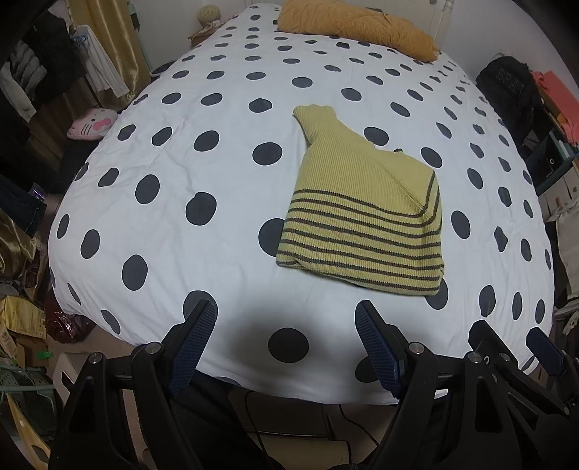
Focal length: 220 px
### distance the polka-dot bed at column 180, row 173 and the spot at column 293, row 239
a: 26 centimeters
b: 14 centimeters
a

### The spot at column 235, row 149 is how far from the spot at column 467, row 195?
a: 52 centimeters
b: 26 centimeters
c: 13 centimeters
a

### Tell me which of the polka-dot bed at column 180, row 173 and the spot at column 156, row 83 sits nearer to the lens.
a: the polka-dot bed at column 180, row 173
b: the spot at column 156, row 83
a

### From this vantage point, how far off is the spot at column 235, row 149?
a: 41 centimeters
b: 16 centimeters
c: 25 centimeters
a

